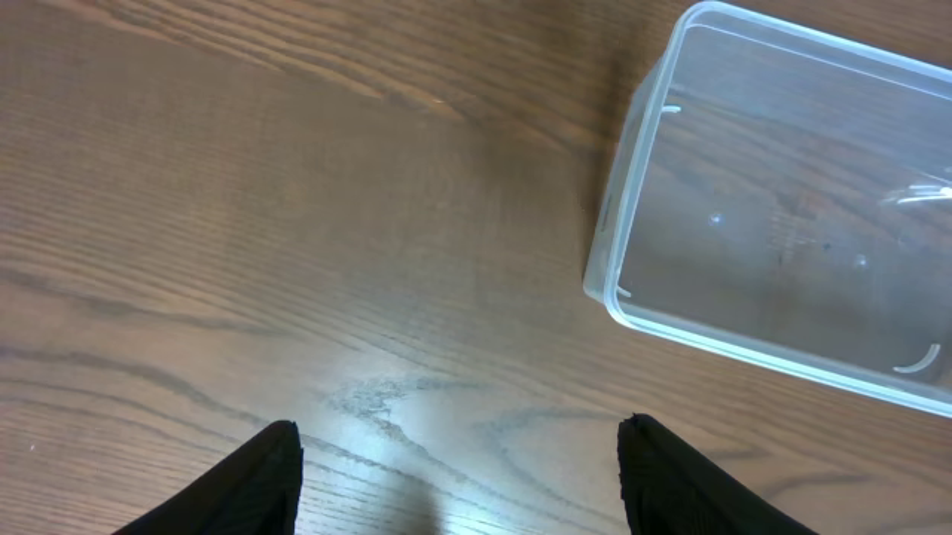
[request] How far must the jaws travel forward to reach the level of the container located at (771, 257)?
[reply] 259 mm forward.
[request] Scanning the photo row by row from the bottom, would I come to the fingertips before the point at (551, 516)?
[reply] No.
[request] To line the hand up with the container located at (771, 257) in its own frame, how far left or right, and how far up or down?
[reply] Shift 221 mm right and 80 mm down.
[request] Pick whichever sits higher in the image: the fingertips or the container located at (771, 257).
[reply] In the image, the container located at (771, 257) appears higher than the fingertips.
